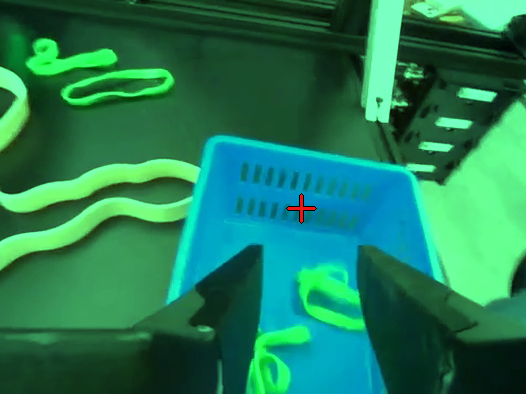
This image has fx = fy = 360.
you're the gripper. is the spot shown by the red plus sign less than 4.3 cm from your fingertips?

no

